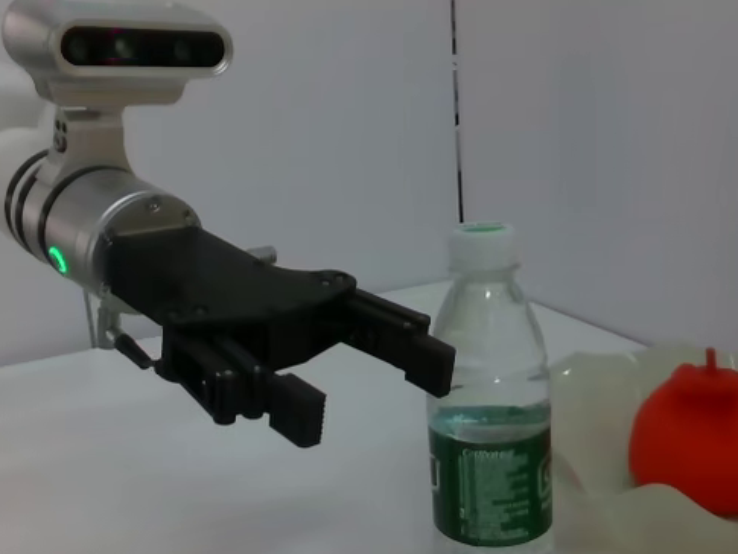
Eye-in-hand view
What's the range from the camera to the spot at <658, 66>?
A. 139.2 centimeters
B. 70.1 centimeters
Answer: B
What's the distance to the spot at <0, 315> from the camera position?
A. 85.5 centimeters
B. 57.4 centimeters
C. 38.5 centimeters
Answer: A
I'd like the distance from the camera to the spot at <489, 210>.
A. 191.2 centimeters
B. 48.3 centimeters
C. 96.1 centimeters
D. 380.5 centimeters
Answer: C
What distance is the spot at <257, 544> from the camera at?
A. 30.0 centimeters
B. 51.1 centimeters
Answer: B
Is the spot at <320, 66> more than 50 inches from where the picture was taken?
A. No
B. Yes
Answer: A
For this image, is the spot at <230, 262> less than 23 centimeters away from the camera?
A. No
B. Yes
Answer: A
